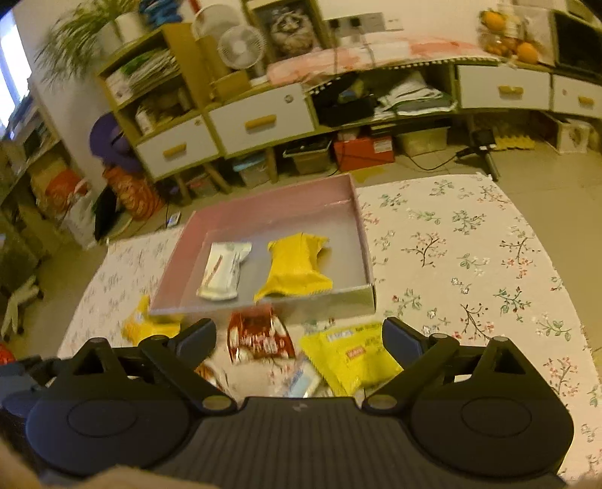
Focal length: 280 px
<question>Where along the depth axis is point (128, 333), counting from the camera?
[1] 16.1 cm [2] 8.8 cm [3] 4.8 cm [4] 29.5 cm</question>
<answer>4</answer>
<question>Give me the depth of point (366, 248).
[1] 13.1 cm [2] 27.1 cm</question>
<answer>2</answer>
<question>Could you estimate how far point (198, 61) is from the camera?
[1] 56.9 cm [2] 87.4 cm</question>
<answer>2</answer>
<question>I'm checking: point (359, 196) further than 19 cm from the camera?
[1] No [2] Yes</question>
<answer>2</answer>
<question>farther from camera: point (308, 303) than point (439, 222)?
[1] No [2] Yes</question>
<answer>1</answer>
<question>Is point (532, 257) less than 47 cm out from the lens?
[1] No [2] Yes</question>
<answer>2</answer>
